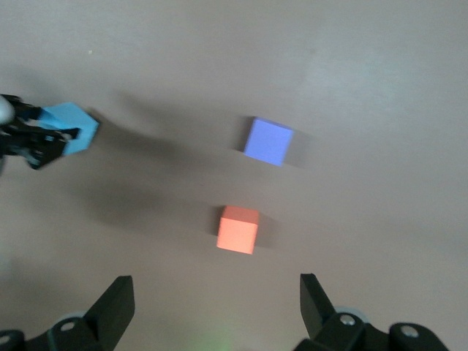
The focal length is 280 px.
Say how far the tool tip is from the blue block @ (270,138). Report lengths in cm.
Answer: ~30.5 centimeters
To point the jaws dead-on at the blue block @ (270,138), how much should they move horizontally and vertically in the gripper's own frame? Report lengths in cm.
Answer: 6.7 centimeters to the right, 8.6 centimeters up
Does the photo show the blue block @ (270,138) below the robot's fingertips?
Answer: no
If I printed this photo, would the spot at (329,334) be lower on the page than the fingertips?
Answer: yes
